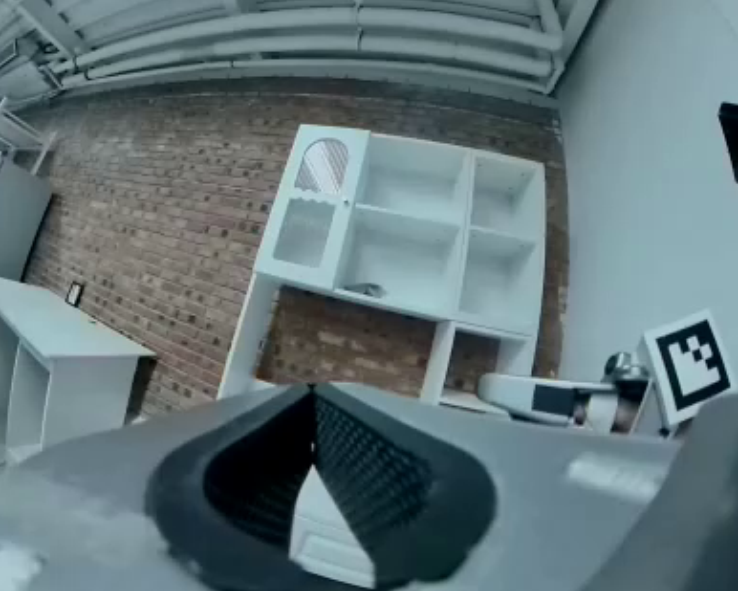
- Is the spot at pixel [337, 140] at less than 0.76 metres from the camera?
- nope
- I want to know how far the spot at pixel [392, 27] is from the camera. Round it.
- around 101 centimetres
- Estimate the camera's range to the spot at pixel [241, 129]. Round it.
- around 130 centimetres
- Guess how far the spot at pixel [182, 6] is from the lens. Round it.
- around 100 centimetres
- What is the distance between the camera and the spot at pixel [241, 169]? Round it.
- around 127 centimetres
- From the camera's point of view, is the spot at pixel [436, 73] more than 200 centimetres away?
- nope
